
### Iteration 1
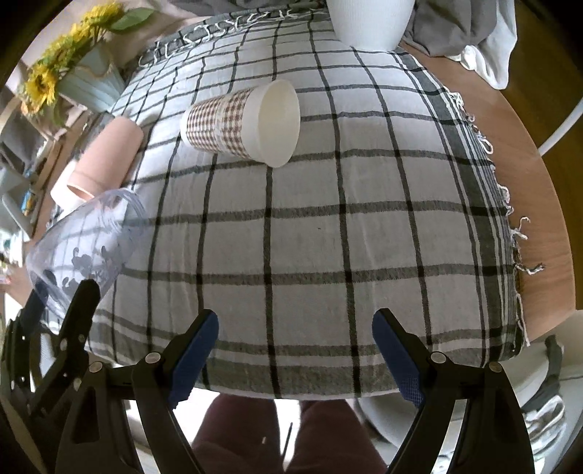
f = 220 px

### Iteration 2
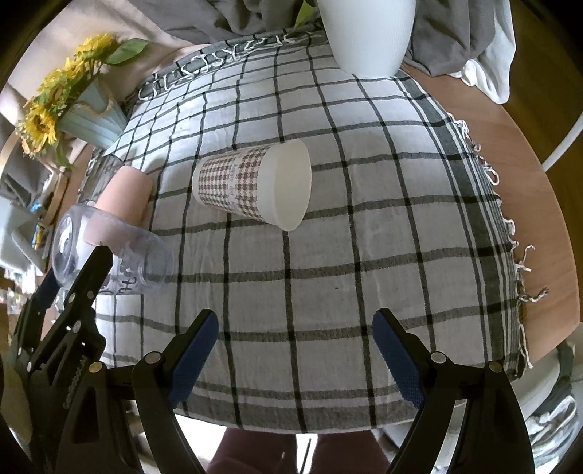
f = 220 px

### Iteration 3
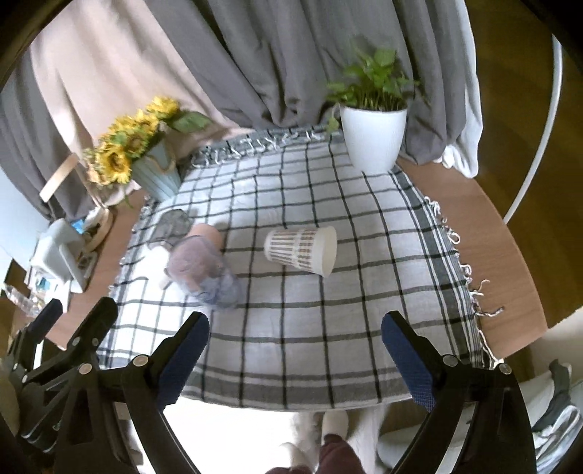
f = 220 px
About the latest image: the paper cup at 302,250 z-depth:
0.294 meters.
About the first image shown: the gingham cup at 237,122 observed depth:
0.132 meters.
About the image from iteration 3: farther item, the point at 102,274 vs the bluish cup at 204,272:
The point at 102,274.
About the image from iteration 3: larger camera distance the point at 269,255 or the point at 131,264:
The point at 131,264.
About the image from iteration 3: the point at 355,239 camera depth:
0.356 meters.
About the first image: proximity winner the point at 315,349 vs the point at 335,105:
The point at 315,349.
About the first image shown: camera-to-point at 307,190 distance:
0.174 meters.
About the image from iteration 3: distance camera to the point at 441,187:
0.400 meters.
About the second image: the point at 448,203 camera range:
0.176 meters.
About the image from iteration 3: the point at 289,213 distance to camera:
0.418 meters.
